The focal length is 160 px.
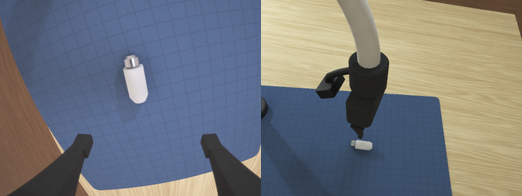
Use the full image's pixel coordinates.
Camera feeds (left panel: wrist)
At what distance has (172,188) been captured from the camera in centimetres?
29.3

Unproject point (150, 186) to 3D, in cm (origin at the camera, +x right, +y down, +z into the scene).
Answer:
(3.7, 17.5, 29.2)

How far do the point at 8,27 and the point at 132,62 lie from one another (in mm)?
180

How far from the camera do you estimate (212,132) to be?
0.221 m

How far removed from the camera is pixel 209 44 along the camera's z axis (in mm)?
165

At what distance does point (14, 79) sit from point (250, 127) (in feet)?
5.325

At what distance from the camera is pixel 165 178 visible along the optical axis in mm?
274

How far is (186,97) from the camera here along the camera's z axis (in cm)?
19.7

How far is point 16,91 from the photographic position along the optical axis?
4.200ft

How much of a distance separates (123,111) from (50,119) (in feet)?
0.375

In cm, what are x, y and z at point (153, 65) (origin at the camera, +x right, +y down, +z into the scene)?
(2.6, -3.6, 18.3)

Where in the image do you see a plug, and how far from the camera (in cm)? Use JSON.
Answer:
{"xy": [135, 78], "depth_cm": 16.8}

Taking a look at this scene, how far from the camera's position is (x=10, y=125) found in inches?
58.54

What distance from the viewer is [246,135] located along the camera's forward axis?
22.1 cm

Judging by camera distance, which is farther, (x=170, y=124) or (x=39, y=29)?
(x=170, y=124)

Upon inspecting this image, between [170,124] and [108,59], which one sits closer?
[108,59]

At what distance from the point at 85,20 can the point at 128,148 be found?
0.187 meters
